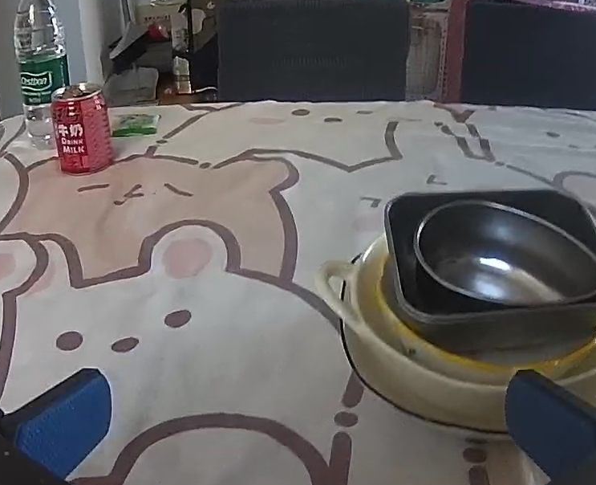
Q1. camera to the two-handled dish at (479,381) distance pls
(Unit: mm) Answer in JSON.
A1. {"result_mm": 300}

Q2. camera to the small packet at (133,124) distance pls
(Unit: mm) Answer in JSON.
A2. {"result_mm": 780}

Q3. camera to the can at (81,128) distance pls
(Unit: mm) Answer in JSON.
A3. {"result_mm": 629}

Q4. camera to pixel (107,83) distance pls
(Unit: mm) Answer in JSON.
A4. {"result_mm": 2461}

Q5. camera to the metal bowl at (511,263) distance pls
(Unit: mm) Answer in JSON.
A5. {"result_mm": 360}

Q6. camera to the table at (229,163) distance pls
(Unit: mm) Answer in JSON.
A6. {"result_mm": 673}

